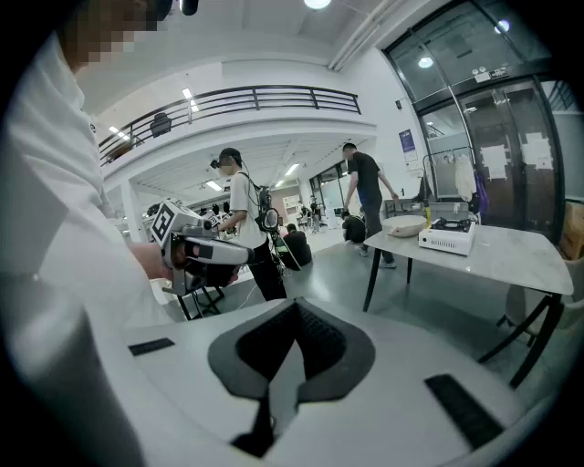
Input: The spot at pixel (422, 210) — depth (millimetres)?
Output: 2026 mm
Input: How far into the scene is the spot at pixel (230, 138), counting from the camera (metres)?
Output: 1.966 m
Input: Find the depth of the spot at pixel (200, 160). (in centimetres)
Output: 255.9 cm
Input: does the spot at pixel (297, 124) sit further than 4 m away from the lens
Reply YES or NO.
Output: NO
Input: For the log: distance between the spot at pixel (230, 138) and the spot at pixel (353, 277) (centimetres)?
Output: 291.5 cm
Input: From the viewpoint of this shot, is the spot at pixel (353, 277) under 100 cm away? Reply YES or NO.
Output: NO
